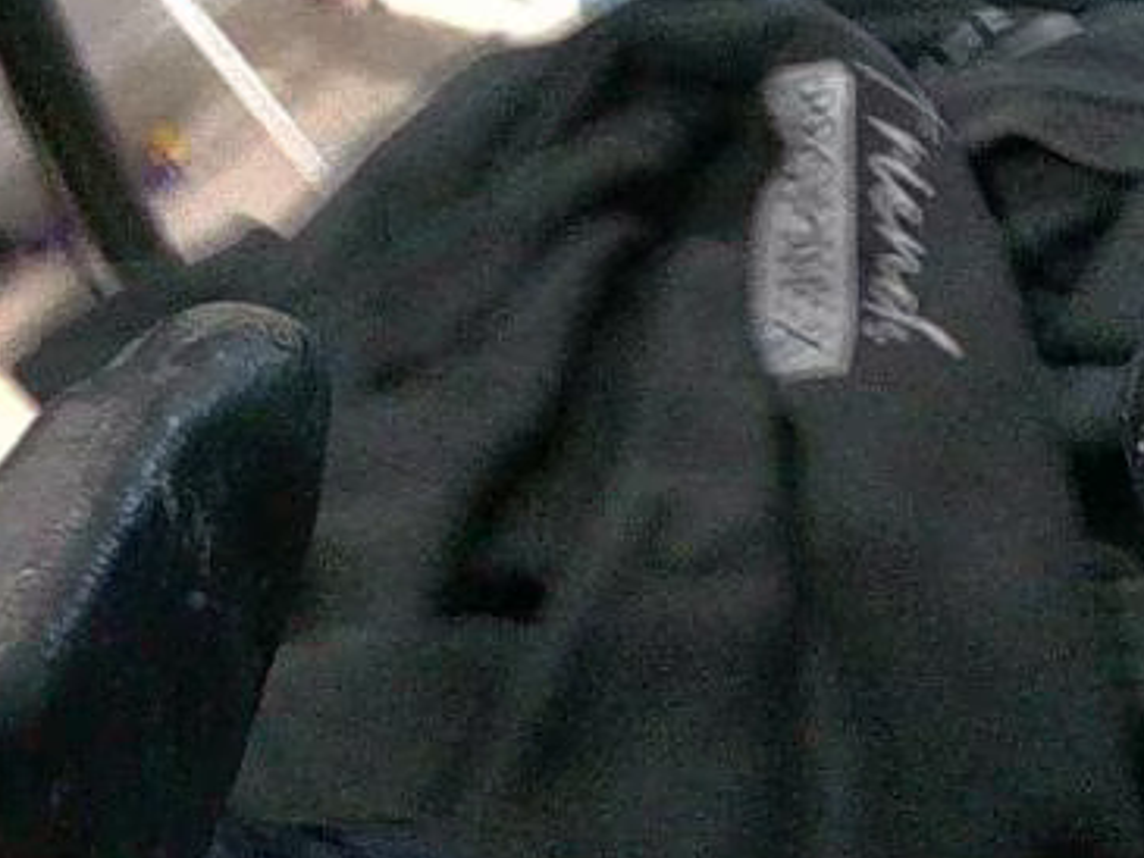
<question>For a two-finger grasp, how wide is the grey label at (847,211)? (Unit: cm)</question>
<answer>That'd be about 1.8 cm.</answer>
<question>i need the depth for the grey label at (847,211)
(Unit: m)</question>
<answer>I'd estimate 0.214 m.</answer>
